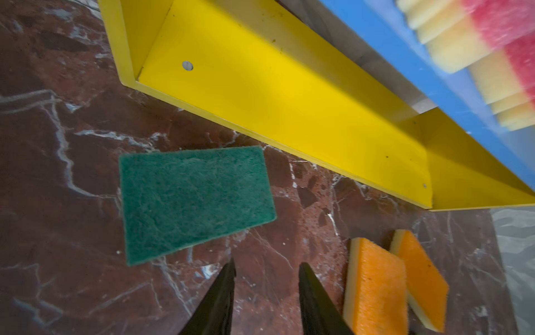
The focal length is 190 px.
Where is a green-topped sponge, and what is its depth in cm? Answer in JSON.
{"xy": [194, 200], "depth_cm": 15.0}
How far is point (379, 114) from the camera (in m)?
0.333
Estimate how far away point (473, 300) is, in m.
0.363
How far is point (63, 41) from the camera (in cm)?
14.7
